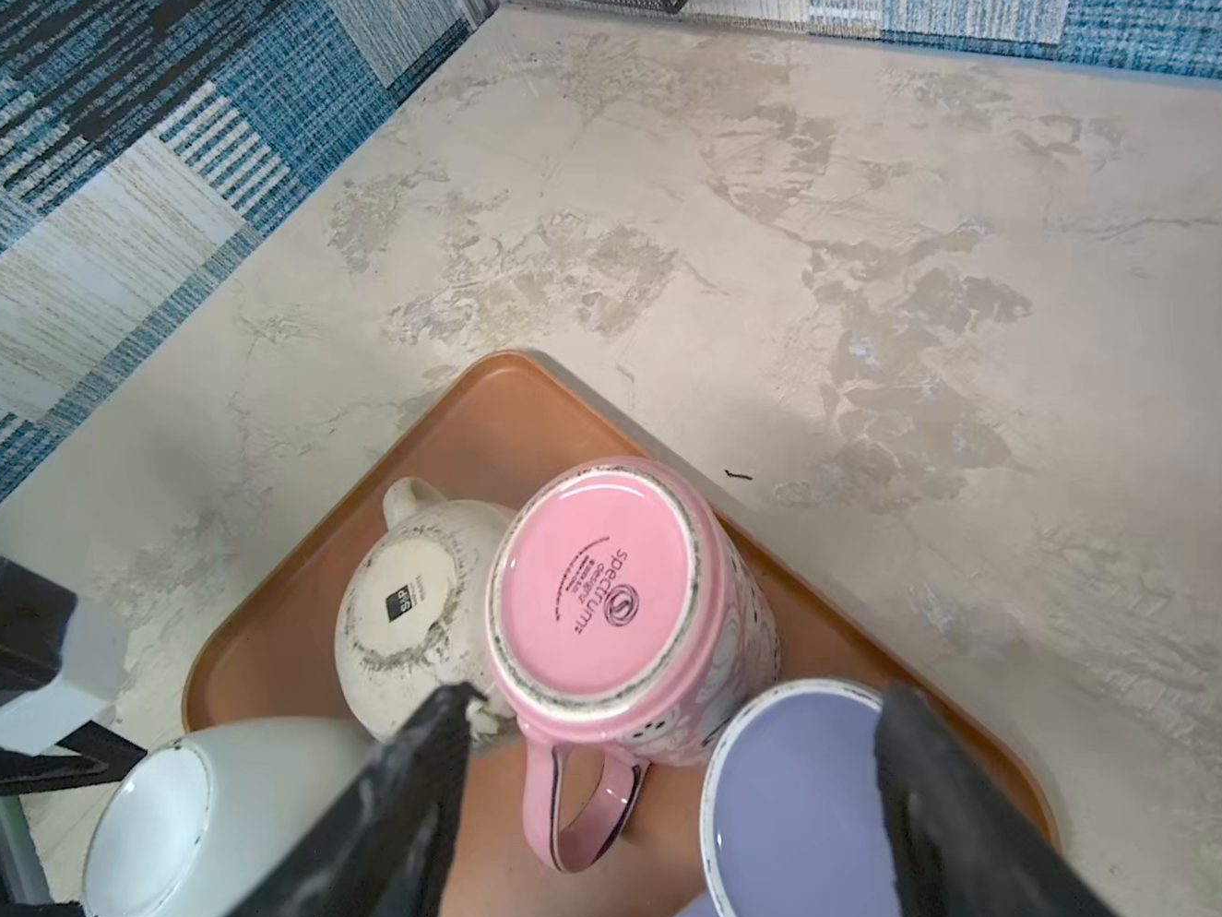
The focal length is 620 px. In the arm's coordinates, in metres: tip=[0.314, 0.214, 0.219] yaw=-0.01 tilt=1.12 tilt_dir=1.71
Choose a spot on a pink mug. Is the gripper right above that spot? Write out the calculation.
Pink mug: at (630, 623)
Where the gripper would land: (778, 793)
Error right in the image ≈ -0.037 m
Error up in the image ≈ 0.041 m
Image right, in the arm's axes = (cos(yaw), sin(yaw)) = (cos(-0.01), sin(-0.01)) = (1.000, -0.010)
Image up, in the arm's axes = (-sin(yaw), cos(yaw)) = (0.010, 1.000)
Move = error right × image right + error up × image up = -0.037 × (1.000, -0.010) + 0.041 × (0.010, 1.000) = (-0.037, 0.041) m
New position = tip + move = (0.314, 0.214) + (-0.037, 0.041) = (0.277, 0.255) m
Distance to move = √((-0.037)² + 0.041²) = 0.055 m
Lined up (within 0.02 m)? 0.055 ≥ 0.02, so no
